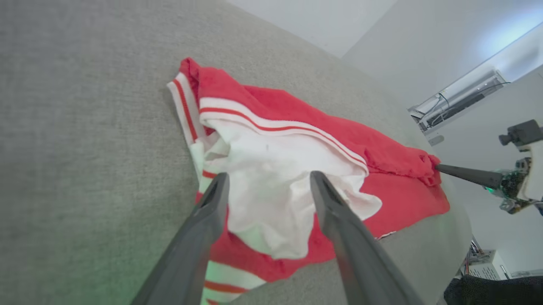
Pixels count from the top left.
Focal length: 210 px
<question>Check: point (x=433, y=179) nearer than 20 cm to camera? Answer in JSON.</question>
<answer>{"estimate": false}</answer>
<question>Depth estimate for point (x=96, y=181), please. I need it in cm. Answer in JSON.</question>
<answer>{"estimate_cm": 10.4}</answer>
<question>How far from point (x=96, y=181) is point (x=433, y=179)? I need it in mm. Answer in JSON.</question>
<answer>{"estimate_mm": 434}</answer>
